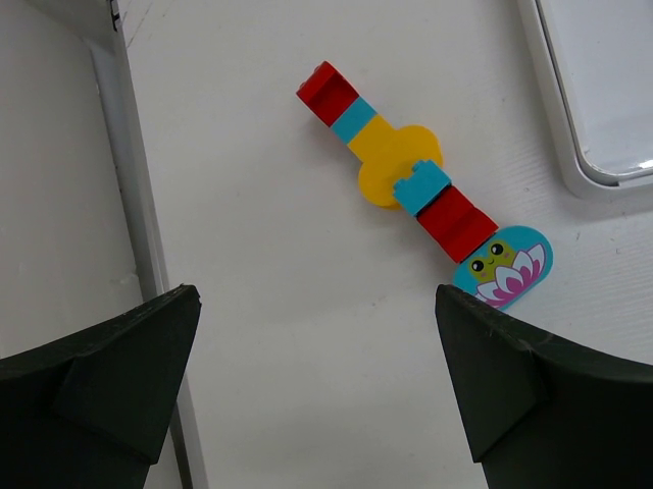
Depth comparison of the spot at (534, 449) and the spot at (318, 94): the farther is the spot at (318, 94).
The 3D distance between the spot at (579, 452) and the spot at (238, 377) comes to 32 cm.
Measured from the camera, the spot at (148, 261) is 48 cm away.
